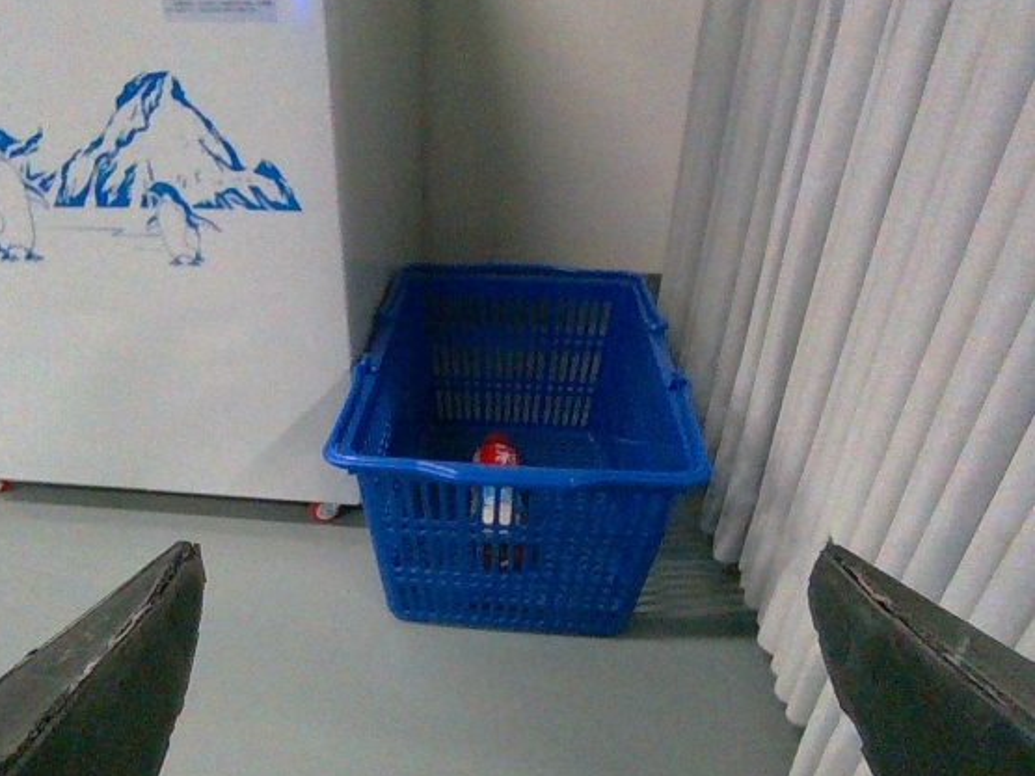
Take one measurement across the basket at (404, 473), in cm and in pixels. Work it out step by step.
True size ≈ 33.9 cm
Opposite edges: (331, 435), (709, 461)
Size in pixels = sqrt((709 - 331)^2 + (461 - 435)^2) = 379 px
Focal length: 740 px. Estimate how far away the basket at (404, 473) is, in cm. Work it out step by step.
Depth = focal length * true size / size in pixels = 740 * 33.9 / 379 = 66.2 cm
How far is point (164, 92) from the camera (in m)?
0.655
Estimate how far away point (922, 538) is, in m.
0.483
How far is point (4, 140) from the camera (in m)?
0.687
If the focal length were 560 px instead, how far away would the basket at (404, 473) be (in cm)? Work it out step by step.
Depth = focal length * true size / size in pixels = 560 * 33.9 / 379 = 50.1 cm
